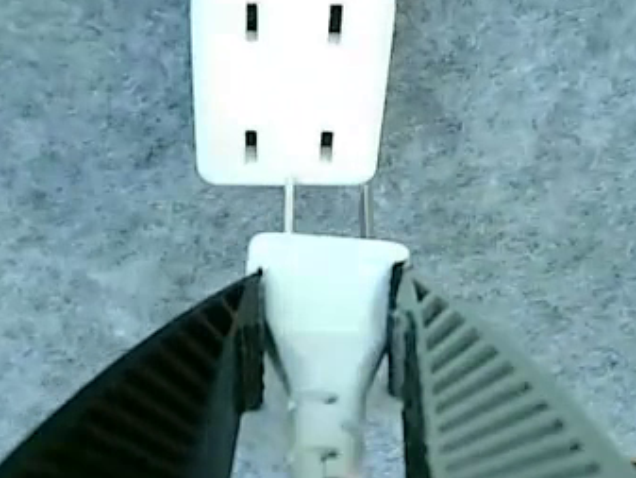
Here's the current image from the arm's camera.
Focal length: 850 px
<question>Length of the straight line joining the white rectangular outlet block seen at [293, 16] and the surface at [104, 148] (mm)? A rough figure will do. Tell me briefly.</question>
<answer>I'd say 53 mm.</answer>
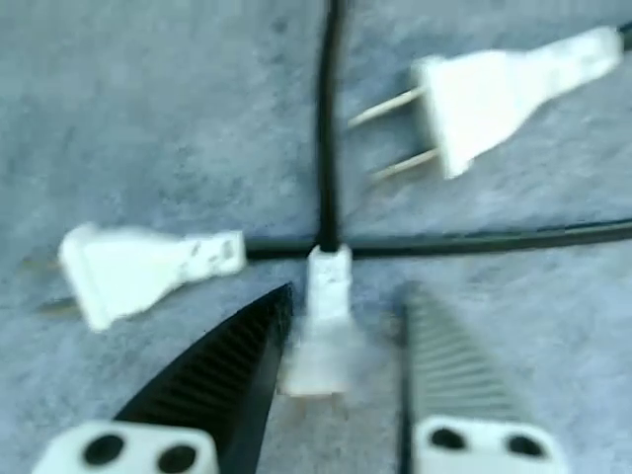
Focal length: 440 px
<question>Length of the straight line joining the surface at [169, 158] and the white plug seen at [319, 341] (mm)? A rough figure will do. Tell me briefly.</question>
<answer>I'd say 57 mm.</answer>
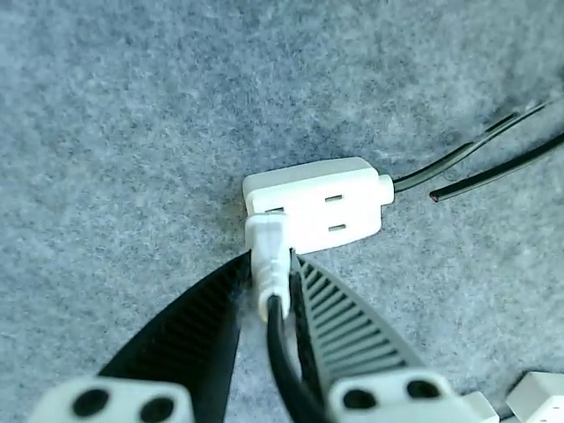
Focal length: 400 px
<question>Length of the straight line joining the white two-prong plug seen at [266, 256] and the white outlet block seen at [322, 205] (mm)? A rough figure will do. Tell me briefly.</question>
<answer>I'd say 39 mm.</answer>
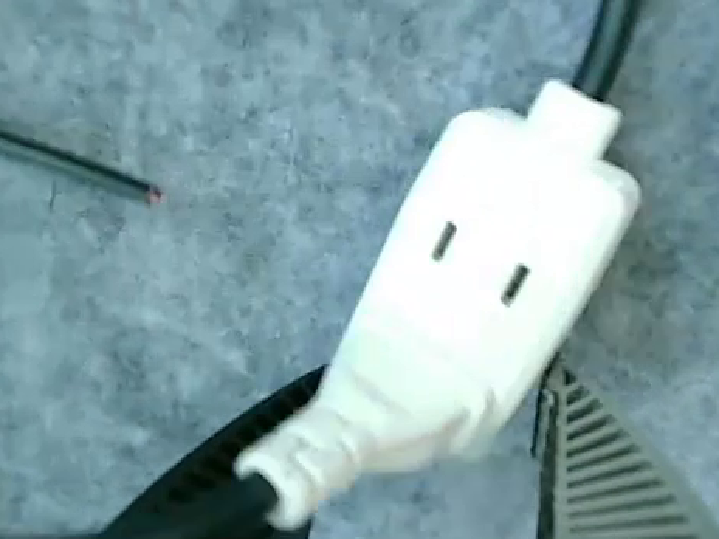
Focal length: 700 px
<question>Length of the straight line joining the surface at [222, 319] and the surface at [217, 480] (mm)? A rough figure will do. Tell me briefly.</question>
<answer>I'd say 41 mm.</answer>
